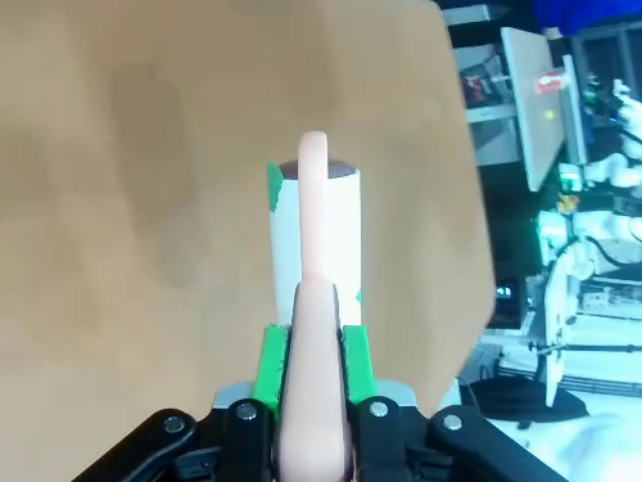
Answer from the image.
Query: From the camera, how far is pixel (596, 99)?
Result: about 5.1 feet
Query: Compute the norm of the vector from pixel (475, 94) to pixel (84, 176).
Result: about 6.2 feet
Query: Depth estimate for pixel (86, 464), please.
Result: about 0.8 feet
Query: Any idea how far pixel (596, 99) is from pixel (552, 258)?
Result: about 2.2 feet
Query: Give me the depth of pixel (475, 94).
Result: about 6.1 feet
